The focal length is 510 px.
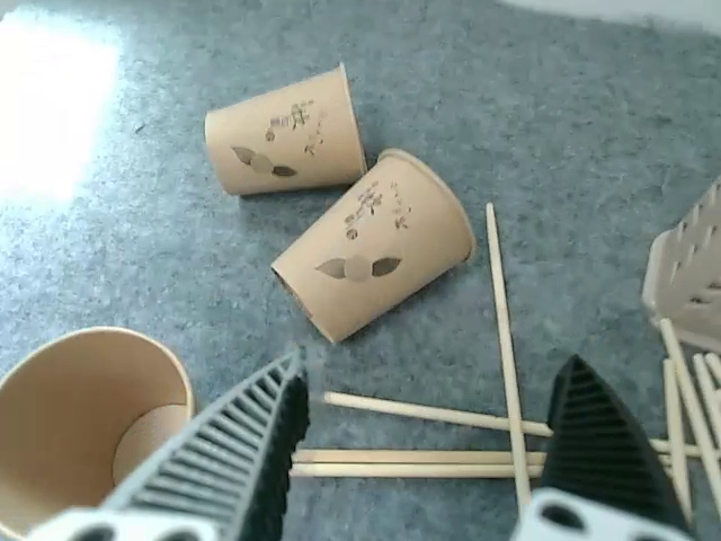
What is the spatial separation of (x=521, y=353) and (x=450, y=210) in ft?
0.278

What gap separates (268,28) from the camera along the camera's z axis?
1.261 ft

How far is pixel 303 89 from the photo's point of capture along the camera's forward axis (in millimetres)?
262

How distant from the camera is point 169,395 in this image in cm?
23.3

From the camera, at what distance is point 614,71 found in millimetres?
352

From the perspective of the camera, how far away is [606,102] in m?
0.340

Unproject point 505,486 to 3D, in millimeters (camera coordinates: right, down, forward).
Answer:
(69, 98, 231)

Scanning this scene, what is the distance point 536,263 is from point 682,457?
11.2 cm

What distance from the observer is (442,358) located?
25.8 centimetres

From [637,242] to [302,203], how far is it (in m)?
0.191

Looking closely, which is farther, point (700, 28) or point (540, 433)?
point (700, 28)

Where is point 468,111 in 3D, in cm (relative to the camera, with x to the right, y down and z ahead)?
(7.7, -10.4, 33.9)

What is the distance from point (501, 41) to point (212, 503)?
37.6cm

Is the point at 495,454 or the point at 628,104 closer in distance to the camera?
the point at 495,454

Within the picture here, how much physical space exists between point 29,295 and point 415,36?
30.3cm

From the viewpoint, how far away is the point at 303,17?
0.390 m

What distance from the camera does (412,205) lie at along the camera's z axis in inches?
9.01

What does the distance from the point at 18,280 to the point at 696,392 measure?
353mm

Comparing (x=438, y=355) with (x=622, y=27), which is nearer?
(x=438, y=355)

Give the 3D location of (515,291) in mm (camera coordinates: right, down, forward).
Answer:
(87, 12, 274)

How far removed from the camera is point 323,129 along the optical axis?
26.0 centimetres
